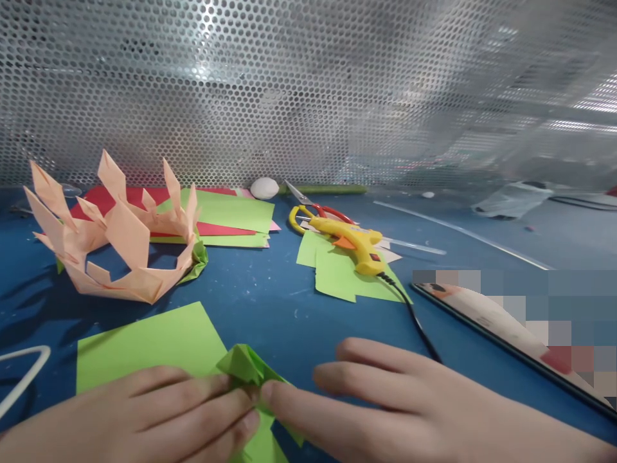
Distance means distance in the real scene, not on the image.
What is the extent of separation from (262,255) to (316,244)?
0.301ft

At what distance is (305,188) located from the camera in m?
0.51

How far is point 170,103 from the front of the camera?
28.0 centimetres

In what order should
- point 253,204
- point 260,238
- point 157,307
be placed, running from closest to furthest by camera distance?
point 157,307 → point 260,238 → point 253,204

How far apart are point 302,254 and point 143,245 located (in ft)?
0.72

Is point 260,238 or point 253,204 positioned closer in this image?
point 260,238

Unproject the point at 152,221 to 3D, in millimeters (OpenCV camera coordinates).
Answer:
(-202, -17, 225)

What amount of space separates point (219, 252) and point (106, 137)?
0.34m

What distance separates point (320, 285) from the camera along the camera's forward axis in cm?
26.2

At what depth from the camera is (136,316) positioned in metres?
0.14

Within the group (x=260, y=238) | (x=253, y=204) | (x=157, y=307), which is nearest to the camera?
(x=157, y=307)

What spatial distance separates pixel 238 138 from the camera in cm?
37.9

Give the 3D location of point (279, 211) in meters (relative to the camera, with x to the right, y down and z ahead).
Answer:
(-0.053, -0.052, 0.409)

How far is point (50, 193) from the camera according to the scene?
107mm

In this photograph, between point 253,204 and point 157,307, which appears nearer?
point 157,307

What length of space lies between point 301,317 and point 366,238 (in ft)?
0.60

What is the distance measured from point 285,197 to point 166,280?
377 mm

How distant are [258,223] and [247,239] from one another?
0.06m

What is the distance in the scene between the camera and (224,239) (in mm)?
276

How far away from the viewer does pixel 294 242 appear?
0.33m

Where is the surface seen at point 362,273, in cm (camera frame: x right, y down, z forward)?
(6.2, 7.0, 30.8)

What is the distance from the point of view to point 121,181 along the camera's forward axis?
0.17 m
